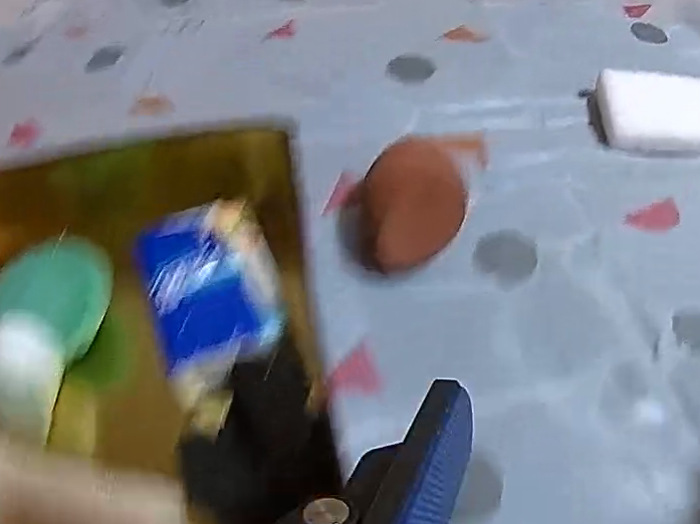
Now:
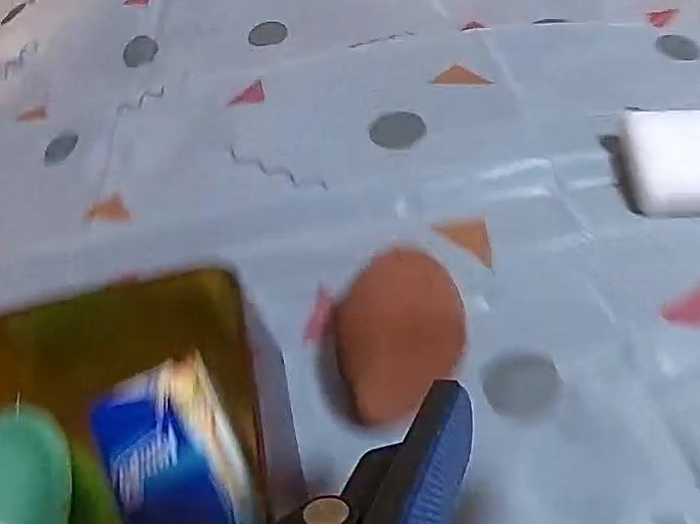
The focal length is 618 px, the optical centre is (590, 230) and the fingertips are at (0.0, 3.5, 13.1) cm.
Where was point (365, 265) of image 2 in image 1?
[383, 153]
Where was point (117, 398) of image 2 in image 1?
[164, 227]
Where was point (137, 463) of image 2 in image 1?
[178, 274]
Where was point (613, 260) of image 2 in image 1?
[586, 176]
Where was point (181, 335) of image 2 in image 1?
[228, 184]
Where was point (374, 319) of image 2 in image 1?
[390, 191]
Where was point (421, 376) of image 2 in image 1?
[428, 240]
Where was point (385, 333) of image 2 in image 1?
[400, 200]
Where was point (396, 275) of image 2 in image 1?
[409, 161]
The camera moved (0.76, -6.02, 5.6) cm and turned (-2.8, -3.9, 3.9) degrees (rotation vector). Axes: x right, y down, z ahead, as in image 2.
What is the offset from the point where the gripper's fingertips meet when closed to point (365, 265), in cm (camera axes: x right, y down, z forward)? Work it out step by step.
Same point in image 1: (383, 153)
Lens distortion: small
With the camera's turn undone = (383, 153) rotated by (2.8, 3.9, -3.9) degrees = (422, 137)
Shift in y = 137 - 265 = -128 px
Pixels from centre = 137 - 230 = -93 px
Depth = (focal length * move down - pixels from centre * move ahead) / shift = (618 * (-6.02) - (-93) * 5.6) / (-128) = (-3720.36 - (-520.8)) / (-128) = -3199.56 / (-128) = 25.0 cm
Right of the camera ≈ -9.5 cm
Down from the camera ≈ 1.5 cm
From the fingertips = (right, down, depth) - fingertips = (-9.5, 1.5, 25.0) - (0.0, 3.5, 13.1) = (-9.5, -2.0, 11.9) cm
Between the fingers? no
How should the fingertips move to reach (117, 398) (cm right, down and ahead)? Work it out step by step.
Same point in image 1: (164, 227)
Lens distortion: too large to triangulate
Depth by eye ≈ 16.7 cm
Right of the camera ≈ -16.9 cm
Down from the camera ≈ 6.0 cm
From the fingertips = (right, down, depth) - fingertips = (-16.9, 6.0, 16.7) - (0.0, 3.5, 13.1) = (-16.9, 2.5, 3.6) cm
Between the fingers? no
